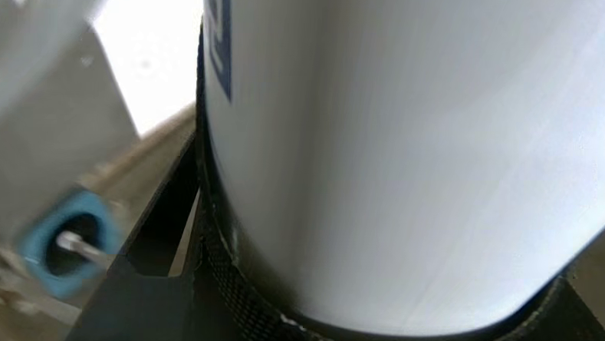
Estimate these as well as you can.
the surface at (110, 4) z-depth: 23 cm
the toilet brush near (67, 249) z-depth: 54 cm
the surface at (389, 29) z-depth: 5 cm
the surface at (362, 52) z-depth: 5 cm
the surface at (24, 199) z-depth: 22 cm
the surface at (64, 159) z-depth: 23 cm
